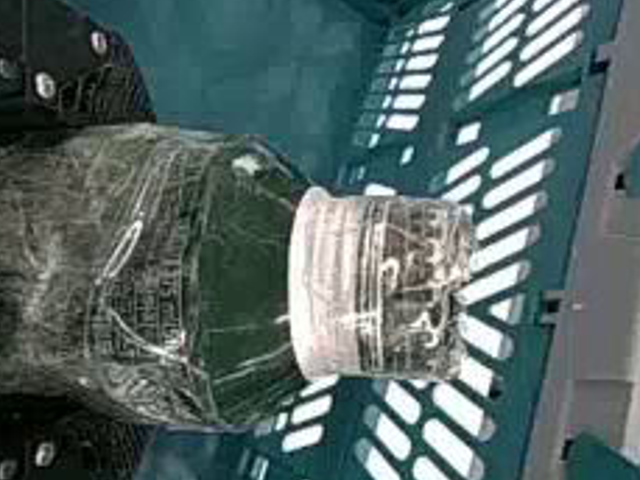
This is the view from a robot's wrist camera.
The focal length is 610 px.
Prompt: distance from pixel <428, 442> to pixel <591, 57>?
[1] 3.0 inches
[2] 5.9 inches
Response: 2

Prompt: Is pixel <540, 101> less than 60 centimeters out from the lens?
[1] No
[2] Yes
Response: 2

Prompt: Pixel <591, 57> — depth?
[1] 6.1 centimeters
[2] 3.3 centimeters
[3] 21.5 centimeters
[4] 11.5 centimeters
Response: 3

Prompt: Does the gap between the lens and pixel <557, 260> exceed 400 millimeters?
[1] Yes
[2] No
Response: 2

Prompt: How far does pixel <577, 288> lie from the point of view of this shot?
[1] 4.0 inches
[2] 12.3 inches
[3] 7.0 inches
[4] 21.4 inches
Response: 3

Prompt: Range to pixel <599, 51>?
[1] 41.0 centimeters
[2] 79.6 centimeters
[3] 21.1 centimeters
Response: 3

